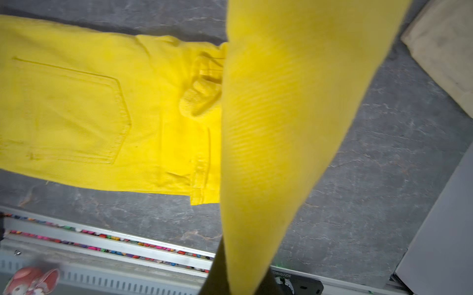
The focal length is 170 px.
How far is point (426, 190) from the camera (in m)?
0.323
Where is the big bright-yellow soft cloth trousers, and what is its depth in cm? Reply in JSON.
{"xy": [110, 112], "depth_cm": 23.7}
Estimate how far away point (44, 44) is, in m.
0.218
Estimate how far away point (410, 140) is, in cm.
29.8
